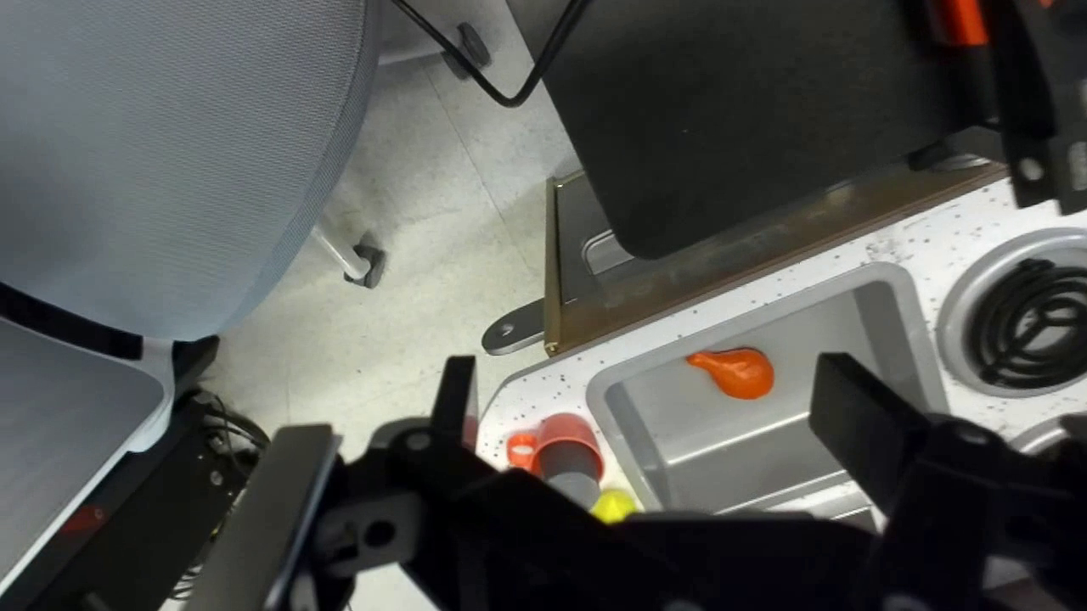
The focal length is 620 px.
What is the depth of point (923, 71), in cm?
25.2
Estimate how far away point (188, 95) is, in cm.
48.6
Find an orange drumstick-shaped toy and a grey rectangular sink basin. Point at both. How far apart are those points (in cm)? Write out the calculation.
Orange drumstick-shaped toy: at (737, 367), depth ≈ 54.2 cm
Grey rectangular sink basin: at (718, 452), depth ≈ 59.0 cm
Gap across the image ≈ 8.5 cm
Depth gap = 59.0 - 54.2 = 4.8 cm
Distance = √(gap across the image² + depth gap²) = √(8.5² + 4.8²) = 9.8 cm
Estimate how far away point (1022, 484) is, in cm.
11.1
